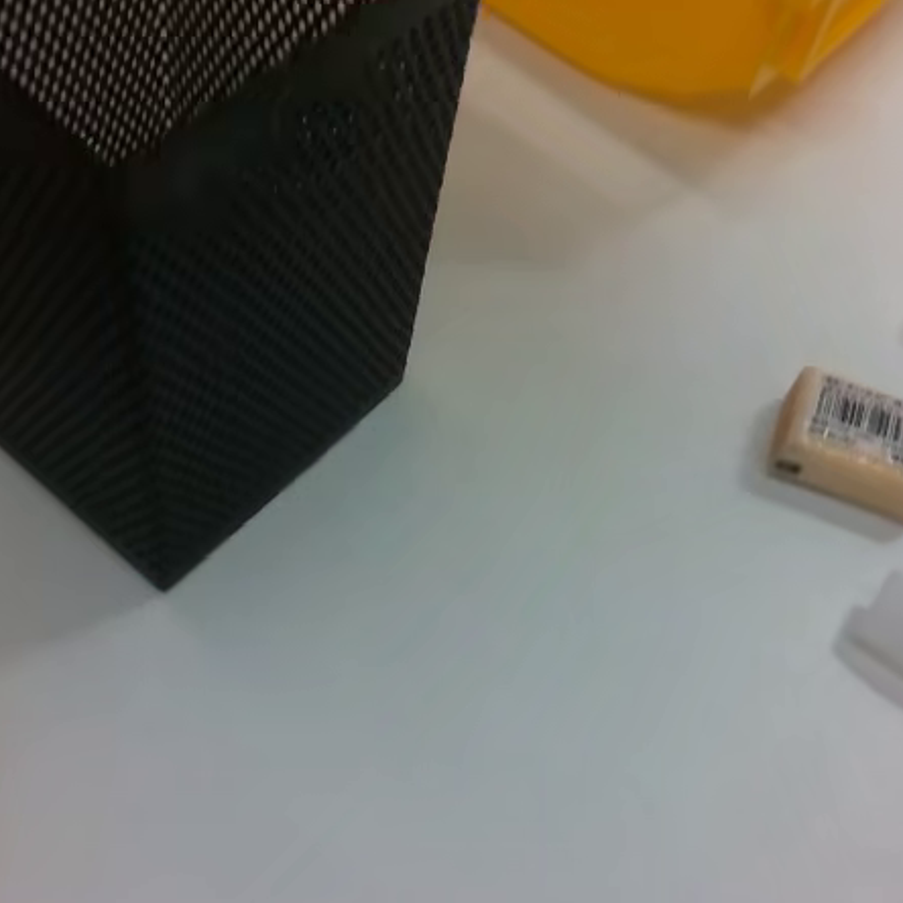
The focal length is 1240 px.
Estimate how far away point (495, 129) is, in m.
0.308
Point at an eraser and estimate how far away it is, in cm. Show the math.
Position in the image: (869, 448)
Endpoints: (847, 499), (882, 392)
Apparent size = sqrt((882 - 847)**2 + (499 - 392)**2) = 113 px
Real size ~ 2.4 cm
Depth = focal length * real size / apparent size = 1240 * 2.4 / 113 = 26.3 cm
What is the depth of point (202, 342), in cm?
18.6
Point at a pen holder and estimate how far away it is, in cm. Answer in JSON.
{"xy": [149, 190], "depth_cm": 15.0}
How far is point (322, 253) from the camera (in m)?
0.197
